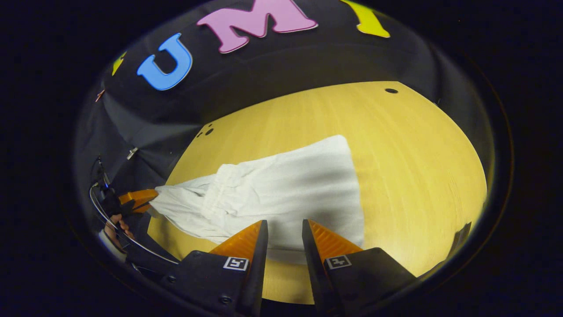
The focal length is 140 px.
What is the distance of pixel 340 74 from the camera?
1.458 feet

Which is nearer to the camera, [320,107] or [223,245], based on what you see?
[223,245]

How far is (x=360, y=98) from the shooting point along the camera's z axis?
37.8cm

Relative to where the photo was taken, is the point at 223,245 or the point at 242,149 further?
the point at 242,149

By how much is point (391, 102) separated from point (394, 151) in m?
0.252

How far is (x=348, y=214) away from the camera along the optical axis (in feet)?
0.546

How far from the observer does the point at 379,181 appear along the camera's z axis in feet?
0.636

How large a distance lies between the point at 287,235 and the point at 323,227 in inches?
2.82

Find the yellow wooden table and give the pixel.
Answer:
(409,154)

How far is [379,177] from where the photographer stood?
7.79 inches

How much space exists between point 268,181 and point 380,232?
8.32 inches

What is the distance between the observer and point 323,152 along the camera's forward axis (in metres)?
0.250

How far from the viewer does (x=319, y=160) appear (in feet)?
0.795

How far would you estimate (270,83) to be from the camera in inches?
19.81

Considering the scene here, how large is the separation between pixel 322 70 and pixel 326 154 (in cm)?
45.0

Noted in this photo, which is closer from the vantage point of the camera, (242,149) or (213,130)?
(242,149)

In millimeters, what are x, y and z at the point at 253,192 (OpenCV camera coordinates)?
(-52, 61, 244)

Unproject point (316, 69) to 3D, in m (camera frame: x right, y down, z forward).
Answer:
(0.134, -0.414, 0.434)
